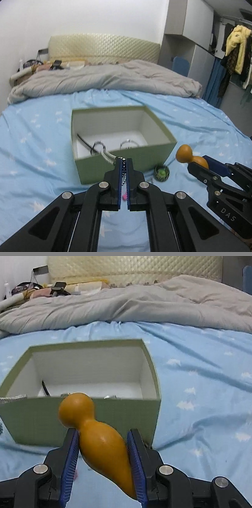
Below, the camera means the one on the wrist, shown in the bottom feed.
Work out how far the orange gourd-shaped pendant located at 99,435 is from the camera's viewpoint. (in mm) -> about 107 mm
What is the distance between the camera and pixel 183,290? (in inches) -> about 42.3 in
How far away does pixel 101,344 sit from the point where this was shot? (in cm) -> about 37.1 cm
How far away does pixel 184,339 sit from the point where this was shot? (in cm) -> about 61.5 cm
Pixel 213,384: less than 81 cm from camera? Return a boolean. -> true
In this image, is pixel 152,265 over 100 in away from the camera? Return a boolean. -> false
